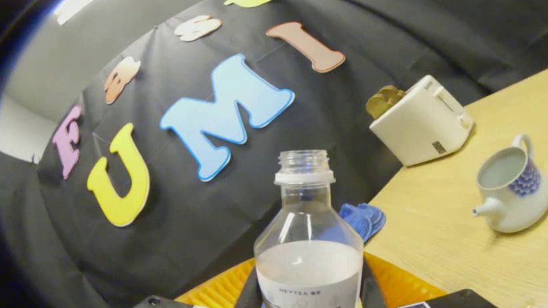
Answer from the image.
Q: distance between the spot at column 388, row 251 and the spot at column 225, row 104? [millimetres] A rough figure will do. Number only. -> 600
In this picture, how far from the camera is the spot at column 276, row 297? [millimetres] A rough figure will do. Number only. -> 88
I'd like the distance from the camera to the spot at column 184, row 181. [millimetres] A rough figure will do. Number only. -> 589
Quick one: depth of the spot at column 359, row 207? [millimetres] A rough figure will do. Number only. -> 509
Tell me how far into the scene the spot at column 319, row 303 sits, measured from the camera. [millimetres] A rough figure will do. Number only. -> 79
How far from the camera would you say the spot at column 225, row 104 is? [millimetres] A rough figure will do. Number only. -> 624
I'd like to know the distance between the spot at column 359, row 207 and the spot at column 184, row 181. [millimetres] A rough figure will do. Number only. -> 501
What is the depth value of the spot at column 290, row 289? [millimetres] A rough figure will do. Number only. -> 84
